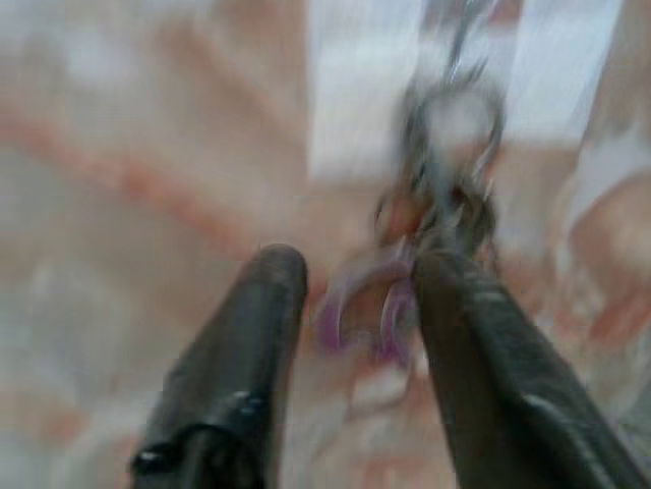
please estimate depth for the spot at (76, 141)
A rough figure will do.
0.12 meters, roughly.
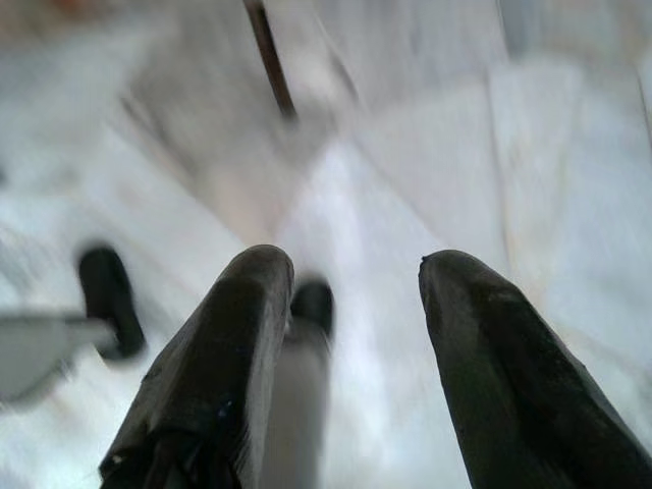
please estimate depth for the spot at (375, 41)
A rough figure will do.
0.65 meters, roughly.
